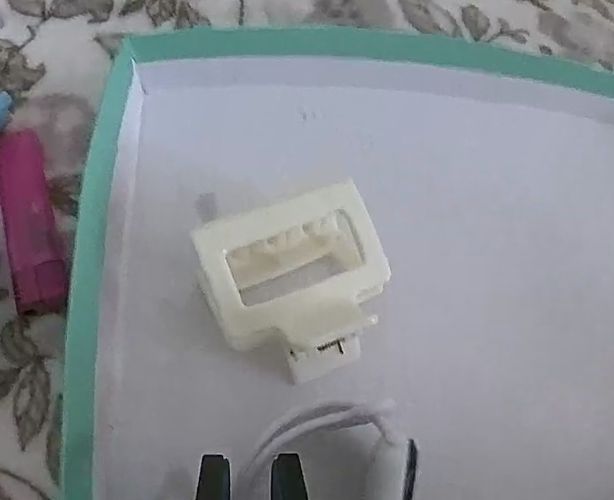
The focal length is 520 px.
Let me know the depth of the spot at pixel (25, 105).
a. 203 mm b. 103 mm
a.
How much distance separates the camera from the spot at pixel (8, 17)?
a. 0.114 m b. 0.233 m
b.
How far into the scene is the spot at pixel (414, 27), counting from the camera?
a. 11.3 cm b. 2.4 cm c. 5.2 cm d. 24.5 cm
d.
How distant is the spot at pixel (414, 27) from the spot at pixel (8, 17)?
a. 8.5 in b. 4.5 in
a.
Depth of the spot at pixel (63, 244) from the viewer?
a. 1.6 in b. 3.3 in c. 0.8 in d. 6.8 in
d.
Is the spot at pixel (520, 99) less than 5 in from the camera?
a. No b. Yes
a.
